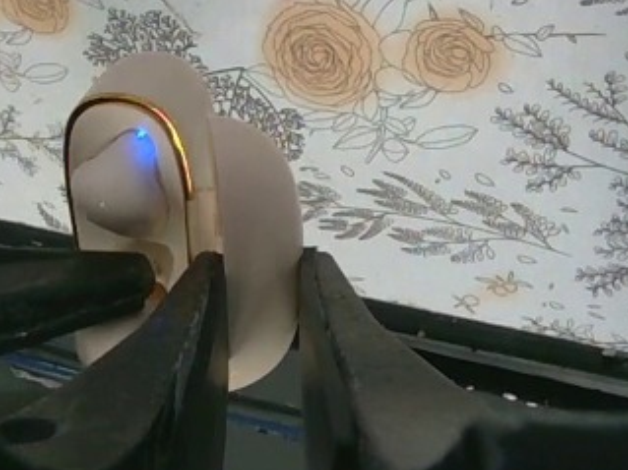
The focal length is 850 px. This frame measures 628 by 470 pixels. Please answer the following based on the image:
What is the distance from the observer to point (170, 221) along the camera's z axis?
0.14m

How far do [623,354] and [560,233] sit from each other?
66 millimetres

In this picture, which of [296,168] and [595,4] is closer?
[595,4]

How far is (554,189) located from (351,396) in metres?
0.22

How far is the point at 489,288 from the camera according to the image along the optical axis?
0.32 meters

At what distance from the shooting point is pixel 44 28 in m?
0.30

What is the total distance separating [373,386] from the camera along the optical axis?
0.285 feet

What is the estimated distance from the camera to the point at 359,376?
0.09m

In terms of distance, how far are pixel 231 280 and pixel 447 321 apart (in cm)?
21.6

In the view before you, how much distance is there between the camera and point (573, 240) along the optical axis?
0.973 ft

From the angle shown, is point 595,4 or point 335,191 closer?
point 595,4

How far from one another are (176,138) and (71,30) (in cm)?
18.0

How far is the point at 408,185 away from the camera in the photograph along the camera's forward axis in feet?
0.99

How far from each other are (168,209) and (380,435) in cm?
8.1

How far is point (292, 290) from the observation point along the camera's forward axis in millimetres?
146

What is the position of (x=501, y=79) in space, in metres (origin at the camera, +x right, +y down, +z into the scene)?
(0.057, -0.048, 0.263)

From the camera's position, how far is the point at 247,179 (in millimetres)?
140

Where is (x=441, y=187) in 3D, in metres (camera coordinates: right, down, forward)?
(0.044, -0.017, 0.298)

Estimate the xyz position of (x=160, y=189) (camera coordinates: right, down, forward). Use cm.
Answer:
(-2.6, -0.8, 14.3)
